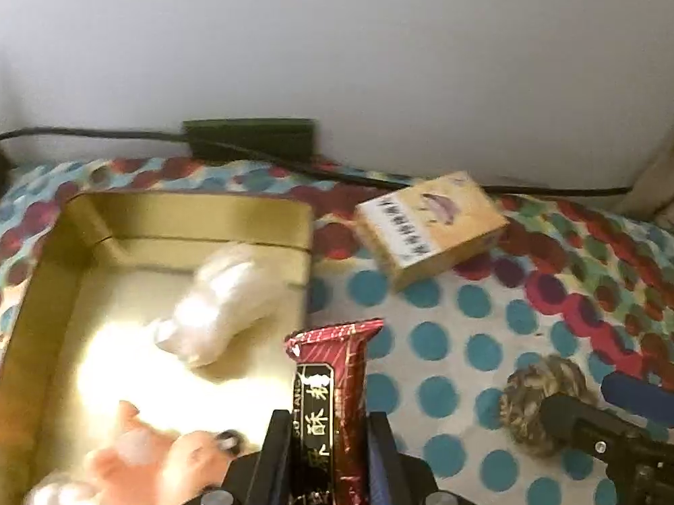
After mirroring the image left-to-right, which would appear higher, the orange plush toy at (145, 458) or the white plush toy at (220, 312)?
The white plush toy.
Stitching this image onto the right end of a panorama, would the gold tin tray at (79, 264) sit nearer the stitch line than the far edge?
Yes.
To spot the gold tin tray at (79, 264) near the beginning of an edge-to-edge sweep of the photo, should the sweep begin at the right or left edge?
Left.
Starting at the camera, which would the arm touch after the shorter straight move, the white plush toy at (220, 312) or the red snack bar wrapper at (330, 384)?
The red snack bar wrapper.
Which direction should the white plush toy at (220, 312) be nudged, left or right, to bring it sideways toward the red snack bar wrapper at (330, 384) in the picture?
Right.
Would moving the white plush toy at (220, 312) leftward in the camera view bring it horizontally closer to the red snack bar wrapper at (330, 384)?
No.
